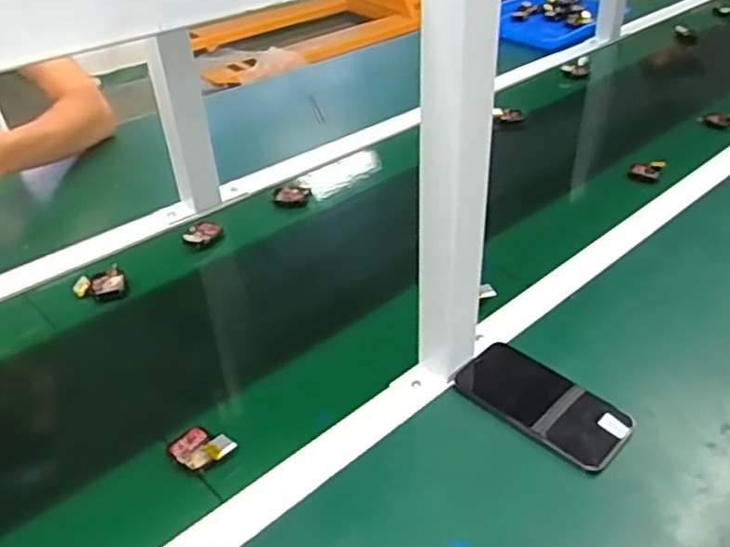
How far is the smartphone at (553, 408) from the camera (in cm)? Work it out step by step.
Edge pixels: (469, 361), (618, 450)
True span across the line of sight ≈ 16.1 cm
Apparent span = sqrt((618 - 469)^2 + (450 - 361)^2) = 174 px
Focal length ≈ 690 px
Distance = focal length * true span / apparent span = 690 * 16.1 / 174 = 63.8 cm
